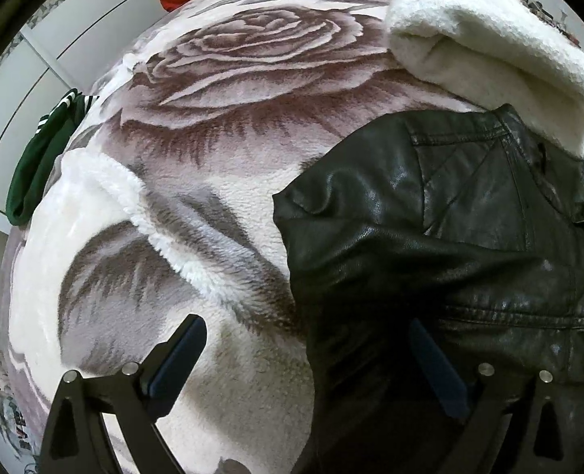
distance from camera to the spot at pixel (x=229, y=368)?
0.13m

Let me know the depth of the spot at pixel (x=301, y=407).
0.12m

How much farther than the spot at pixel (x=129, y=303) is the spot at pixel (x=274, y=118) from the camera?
0.04m

